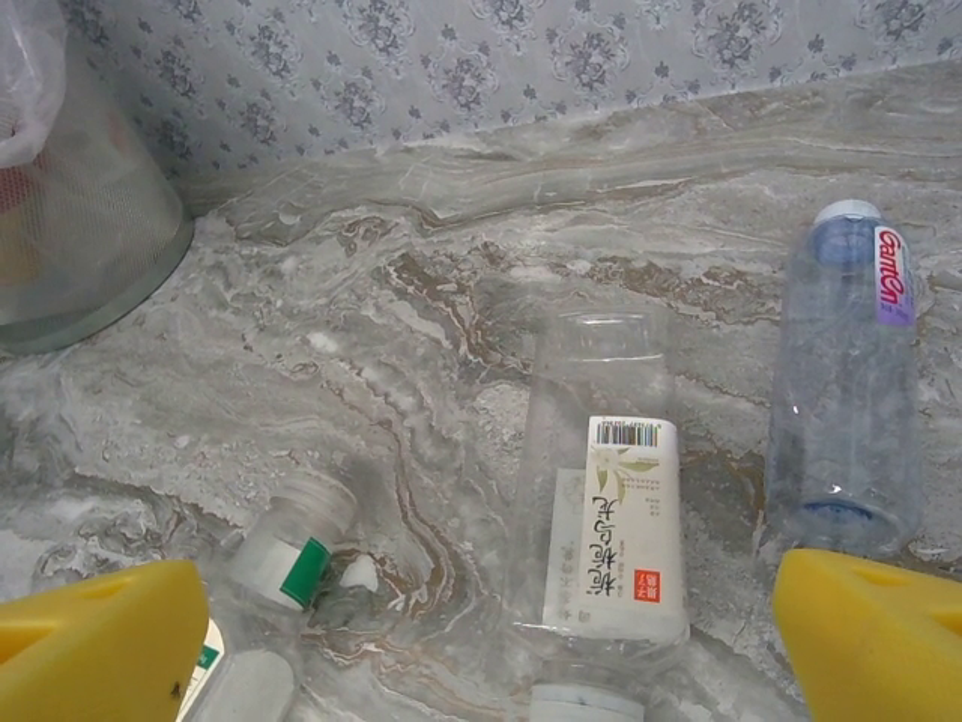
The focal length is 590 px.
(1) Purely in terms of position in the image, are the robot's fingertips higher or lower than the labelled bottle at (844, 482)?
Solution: lower
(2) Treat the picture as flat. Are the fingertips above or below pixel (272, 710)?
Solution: above
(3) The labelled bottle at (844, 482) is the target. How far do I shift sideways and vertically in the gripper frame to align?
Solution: 13.0cm to the right / 5.7cm down
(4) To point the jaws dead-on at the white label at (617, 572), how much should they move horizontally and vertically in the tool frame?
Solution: 4.9cm to the right / 9.1cm down
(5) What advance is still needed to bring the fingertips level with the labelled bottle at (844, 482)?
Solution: ~10.2cm
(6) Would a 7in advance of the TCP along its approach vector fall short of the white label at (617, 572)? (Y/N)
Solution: N
